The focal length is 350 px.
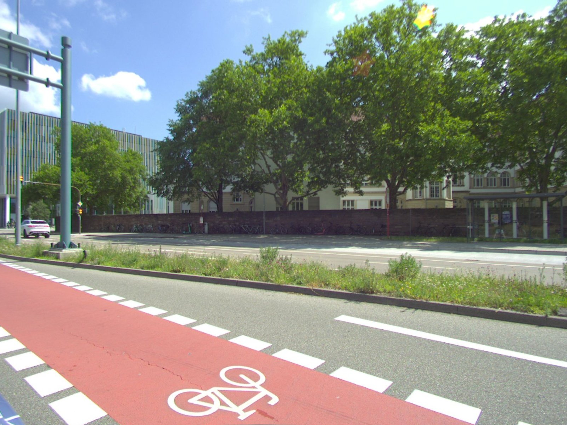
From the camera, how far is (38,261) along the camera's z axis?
11.1m

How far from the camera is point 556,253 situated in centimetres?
1557

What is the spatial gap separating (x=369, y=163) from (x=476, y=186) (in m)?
46.1

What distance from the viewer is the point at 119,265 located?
31.4 ft

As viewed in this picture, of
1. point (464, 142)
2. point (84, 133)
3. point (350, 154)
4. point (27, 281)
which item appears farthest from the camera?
point (84, 133)

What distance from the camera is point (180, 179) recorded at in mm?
34174

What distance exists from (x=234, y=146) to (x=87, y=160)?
101ft

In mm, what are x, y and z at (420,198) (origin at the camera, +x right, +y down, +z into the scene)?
(21151, -2060, 56072)

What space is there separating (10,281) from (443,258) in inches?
599

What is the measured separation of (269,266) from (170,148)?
92.4 ft

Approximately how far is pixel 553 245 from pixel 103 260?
20.0 metres

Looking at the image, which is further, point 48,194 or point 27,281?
point 48,194

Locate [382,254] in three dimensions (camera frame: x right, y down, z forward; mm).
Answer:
(4781, 1969, 17382)

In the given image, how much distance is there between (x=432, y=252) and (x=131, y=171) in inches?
1780

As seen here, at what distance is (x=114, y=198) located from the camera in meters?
57.0

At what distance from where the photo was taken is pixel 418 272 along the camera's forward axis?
717 cm

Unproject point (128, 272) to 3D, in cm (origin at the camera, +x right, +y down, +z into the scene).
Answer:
(-394, 147, 879)

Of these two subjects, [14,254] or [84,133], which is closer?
[14,254]

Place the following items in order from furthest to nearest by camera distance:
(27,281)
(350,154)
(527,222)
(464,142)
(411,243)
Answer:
(350,154) > (527,222) > (464,142) > (411,243) > (27,281)

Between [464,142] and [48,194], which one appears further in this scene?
[48,194]

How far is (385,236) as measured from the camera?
96.2 ft

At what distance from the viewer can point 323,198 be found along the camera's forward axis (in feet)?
143

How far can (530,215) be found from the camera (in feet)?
88.8
